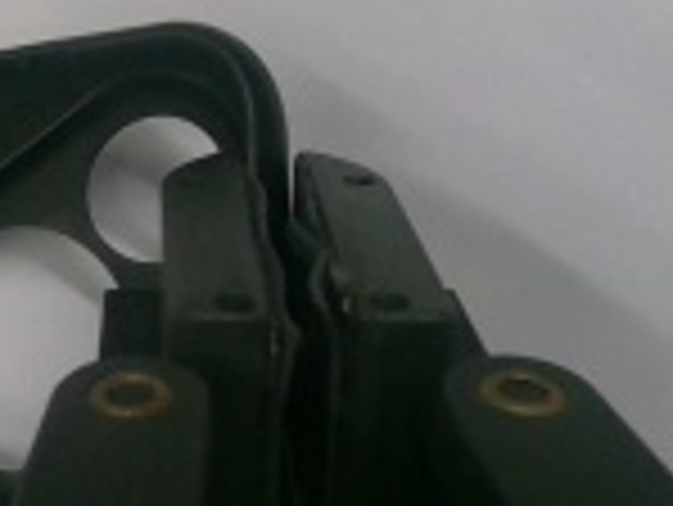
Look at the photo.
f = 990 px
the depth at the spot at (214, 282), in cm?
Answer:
8 cm.
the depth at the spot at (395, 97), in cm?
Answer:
14 cm.
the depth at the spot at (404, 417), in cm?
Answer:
8 cm.
